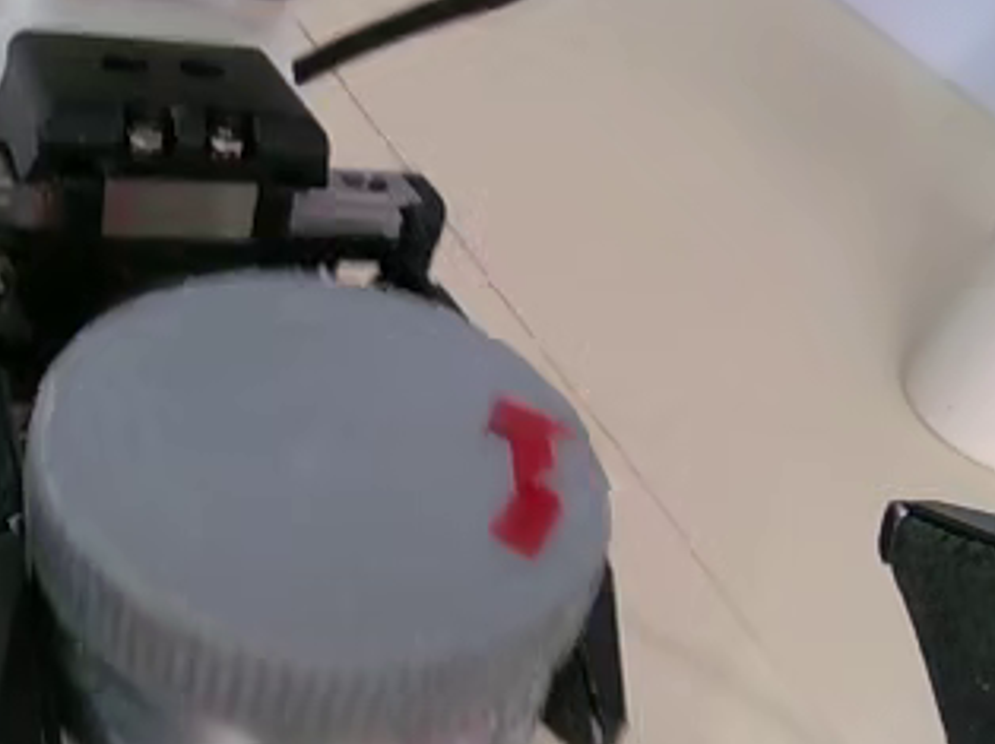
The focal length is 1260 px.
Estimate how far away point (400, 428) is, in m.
0.102
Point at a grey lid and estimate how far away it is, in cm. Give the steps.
Location: (270, 470)
Endpoints: (30, 450), (602, 564)
Size in the image = √((602 - 30)² + (564 - 450)²) = 583 px
Real size ≈ 4.5 cm
Distance from the camera = focal length × real size / size in the image = 1260 × 4.5 / 583 = 9.7 cm
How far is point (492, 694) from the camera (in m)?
0.094
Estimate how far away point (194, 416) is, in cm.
9.9
